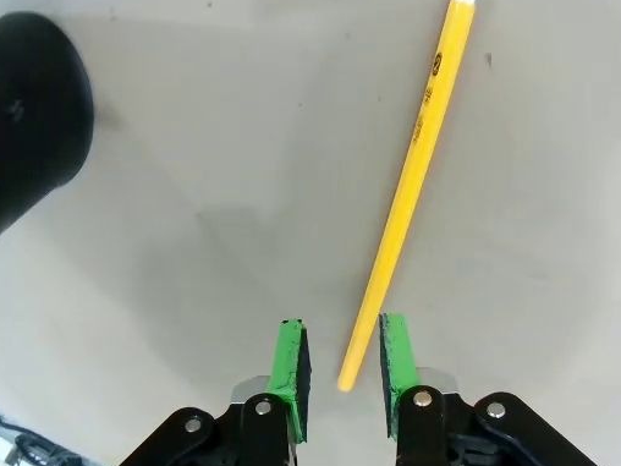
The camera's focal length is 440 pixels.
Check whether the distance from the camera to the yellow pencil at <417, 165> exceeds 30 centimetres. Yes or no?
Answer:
No
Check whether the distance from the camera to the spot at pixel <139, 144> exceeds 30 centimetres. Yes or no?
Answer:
No
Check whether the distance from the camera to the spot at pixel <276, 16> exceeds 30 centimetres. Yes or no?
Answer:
No
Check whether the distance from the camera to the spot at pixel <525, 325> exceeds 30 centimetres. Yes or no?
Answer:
No
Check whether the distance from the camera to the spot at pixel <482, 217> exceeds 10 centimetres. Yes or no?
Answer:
Yes
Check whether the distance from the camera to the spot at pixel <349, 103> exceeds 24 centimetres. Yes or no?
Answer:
No
